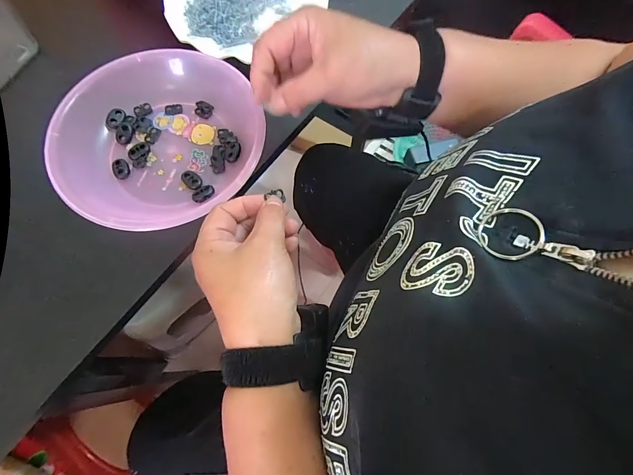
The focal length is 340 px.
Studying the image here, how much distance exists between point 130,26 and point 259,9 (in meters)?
0.367

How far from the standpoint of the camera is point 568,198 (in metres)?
0.165

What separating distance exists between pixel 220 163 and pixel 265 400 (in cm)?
23.4

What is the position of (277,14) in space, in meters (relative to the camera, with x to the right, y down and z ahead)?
(-0.047, -0.268, 0.405)

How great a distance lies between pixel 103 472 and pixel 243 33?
27.13 inches

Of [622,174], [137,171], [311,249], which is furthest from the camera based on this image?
[311,249]

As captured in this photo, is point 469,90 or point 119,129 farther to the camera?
point 119,129

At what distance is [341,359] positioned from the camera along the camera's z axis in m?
0.199

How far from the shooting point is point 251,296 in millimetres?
205

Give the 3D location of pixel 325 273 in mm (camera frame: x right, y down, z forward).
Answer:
(28, 110, 1034)

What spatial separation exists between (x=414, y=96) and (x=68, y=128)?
0.320 meters

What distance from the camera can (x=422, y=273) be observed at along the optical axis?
176 mm

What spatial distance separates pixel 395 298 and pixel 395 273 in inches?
0.83

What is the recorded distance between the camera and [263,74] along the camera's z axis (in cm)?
25.6

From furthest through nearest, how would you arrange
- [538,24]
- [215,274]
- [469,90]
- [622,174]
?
[538,24], [469,90], [215,274], [622,174]

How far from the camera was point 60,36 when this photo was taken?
616mm

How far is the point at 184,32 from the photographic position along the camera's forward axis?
0.374m

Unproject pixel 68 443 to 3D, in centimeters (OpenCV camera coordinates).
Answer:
(-40.2, 33.5, 54.4)

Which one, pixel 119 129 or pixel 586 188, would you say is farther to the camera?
pixel 119 129

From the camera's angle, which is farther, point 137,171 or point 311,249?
point 311,249

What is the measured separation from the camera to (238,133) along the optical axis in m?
0.343

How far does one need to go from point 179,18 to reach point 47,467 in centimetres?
65.2

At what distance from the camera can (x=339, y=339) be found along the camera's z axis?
0.714 feet
